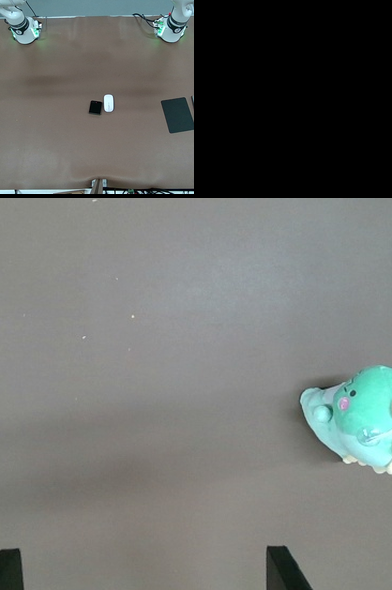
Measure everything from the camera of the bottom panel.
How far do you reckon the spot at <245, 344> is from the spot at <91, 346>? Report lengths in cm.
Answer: About 23.8 centimetres
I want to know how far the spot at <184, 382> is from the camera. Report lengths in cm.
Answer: About 65.3 centimetres
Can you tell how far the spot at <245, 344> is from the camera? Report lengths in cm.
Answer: About 64.9 centimetres
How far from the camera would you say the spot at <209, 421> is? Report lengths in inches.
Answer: About 26.1 inches
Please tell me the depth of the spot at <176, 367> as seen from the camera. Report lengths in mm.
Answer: About 649 millimetres
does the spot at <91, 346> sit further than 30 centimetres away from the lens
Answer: Yep
